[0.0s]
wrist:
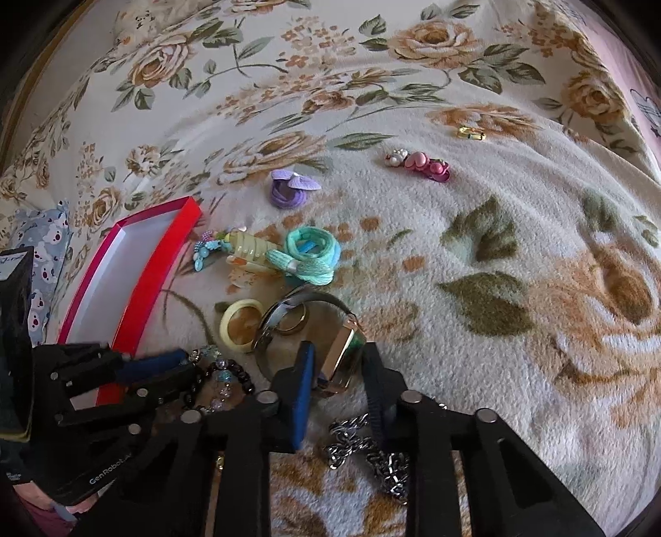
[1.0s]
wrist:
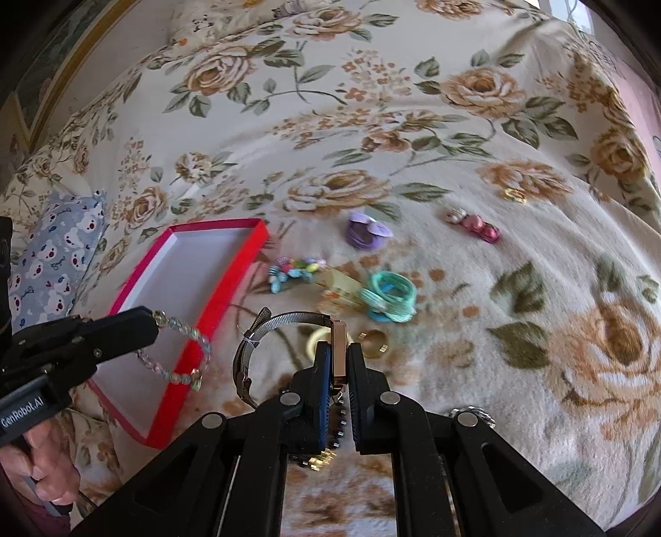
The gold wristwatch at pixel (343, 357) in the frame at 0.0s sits 112 mm from the camera.
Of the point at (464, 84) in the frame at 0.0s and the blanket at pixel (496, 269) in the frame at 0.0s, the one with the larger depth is the point at (464, 84) in the frame at 0.0s.
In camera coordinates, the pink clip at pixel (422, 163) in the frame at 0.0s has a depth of 175 mm.
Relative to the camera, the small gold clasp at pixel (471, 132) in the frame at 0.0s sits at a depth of 205 mm.
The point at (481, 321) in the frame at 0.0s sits 112 mm from the camera.
